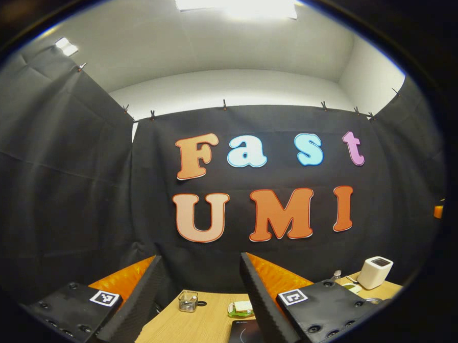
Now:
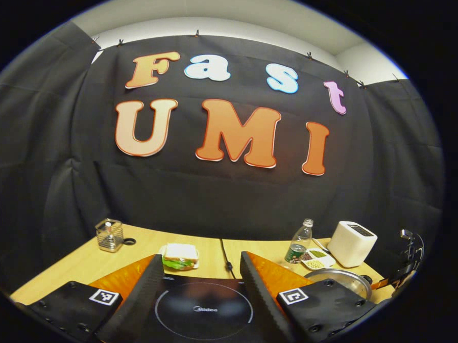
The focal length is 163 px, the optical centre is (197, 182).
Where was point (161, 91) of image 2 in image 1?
[211, 182]
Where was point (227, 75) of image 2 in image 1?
[264, 159]
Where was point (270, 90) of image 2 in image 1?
[302, 166]
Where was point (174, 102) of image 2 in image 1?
[226, 196]
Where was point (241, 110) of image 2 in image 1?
[282, 195]
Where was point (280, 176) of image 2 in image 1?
[316, 239]
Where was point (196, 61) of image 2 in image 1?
[234, 146]
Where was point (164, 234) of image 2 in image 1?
[227, 295]
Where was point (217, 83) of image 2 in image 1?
[257, 169]
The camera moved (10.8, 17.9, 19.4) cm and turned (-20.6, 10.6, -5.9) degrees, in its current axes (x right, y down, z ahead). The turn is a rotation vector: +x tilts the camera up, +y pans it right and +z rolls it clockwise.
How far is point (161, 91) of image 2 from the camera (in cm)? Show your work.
Same point in image 1: (211, 182)
Lens distortion: too large to triangulate
Depth by eye ≈ 66.7 cm
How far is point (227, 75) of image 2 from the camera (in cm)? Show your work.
Same point in image 1: (264, 159)
Lens distortion: too large to triangulate
Depth by eye ≈ 63.2 cm
